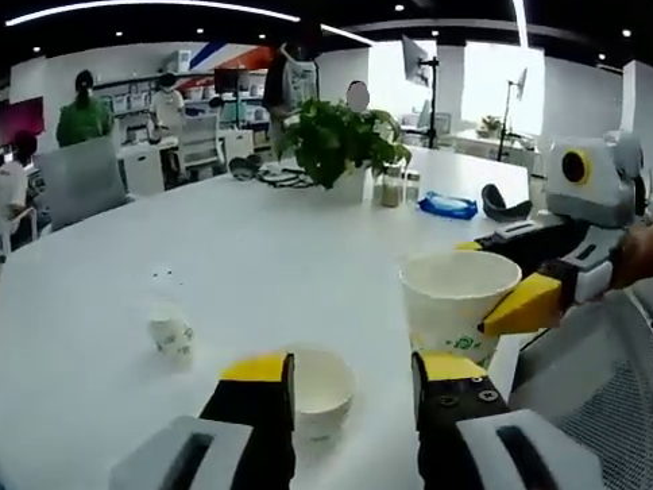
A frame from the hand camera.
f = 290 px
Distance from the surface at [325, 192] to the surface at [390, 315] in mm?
601
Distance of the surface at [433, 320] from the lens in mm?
139
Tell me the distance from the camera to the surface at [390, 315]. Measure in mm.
423
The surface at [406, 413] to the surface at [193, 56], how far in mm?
6093
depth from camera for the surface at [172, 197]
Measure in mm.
929
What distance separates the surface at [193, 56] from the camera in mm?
4200
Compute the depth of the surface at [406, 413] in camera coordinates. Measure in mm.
272
